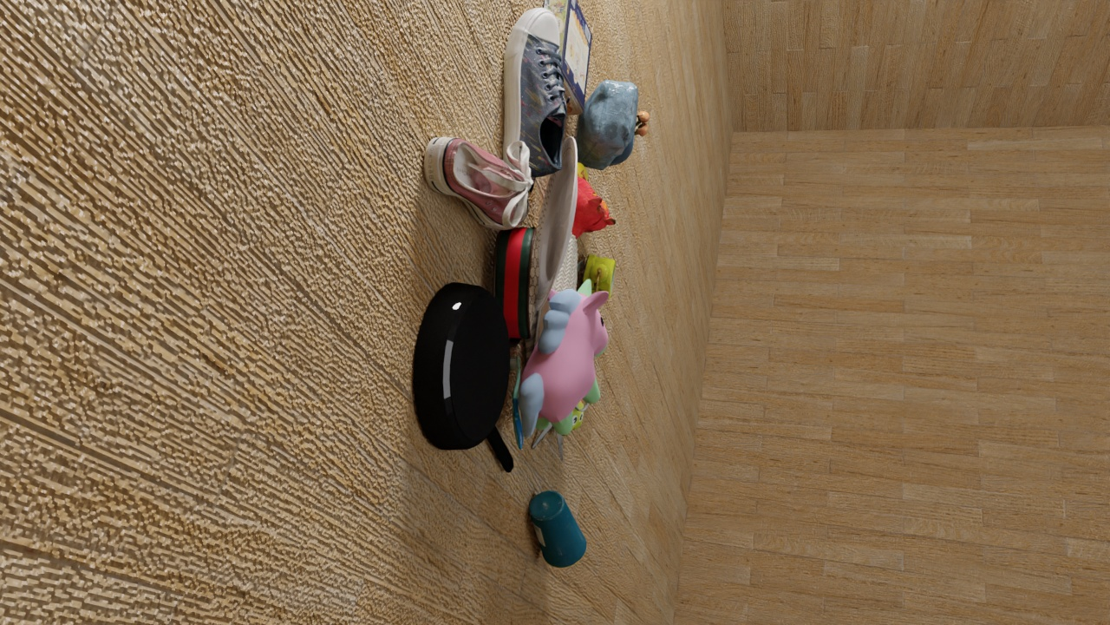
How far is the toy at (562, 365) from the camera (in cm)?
112.4
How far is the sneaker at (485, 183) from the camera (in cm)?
96.6
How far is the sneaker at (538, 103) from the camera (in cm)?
108.2
